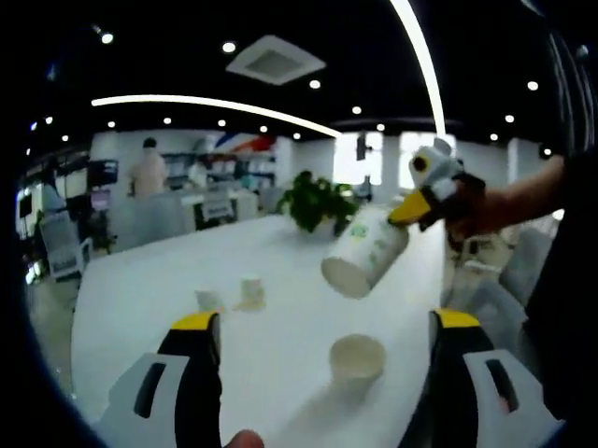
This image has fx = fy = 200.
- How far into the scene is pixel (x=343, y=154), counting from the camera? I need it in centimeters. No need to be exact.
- about 564cm
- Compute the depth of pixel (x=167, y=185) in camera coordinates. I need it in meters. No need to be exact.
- about 3.76m
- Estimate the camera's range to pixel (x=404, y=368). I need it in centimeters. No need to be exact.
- about 26cm
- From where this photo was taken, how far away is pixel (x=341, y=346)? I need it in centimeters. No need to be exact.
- about 22cm
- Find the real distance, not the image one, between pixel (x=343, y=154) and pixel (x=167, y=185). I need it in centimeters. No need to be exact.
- about 497cm
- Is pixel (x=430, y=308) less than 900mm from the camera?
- yes
